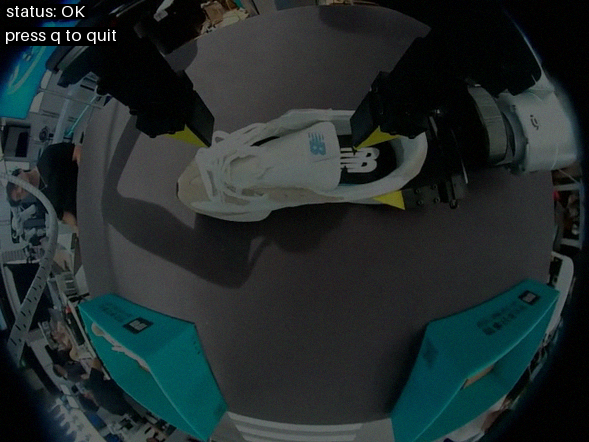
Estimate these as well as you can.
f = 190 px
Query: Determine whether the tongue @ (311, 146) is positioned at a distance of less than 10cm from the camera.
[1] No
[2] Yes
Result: 1
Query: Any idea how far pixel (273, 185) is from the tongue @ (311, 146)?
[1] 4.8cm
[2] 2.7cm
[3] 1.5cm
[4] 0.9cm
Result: 1
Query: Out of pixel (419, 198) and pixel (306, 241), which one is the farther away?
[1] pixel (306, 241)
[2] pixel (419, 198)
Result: 1
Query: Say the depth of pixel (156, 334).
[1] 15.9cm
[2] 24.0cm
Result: 2
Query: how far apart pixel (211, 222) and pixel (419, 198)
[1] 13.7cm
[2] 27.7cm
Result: 2
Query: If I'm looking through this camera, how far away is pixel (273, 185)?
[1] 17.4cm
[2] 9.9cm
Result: 1
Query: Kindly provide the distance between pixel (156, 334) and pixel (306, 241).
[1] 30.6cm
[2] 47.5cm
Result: 1
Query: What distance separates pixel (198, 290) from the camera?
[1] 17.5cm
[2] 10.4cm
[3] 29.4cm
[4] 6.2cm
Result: 3
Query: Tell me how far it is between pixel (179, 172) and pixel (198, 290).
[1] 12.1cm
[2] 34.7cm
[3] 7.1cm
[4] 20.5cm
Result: 4
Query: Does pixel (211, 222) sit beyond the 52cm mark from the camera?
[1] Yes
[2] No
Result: 2
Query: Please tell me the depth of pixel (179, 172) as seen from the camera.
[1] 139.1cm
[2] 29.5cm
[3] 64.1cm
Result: 2
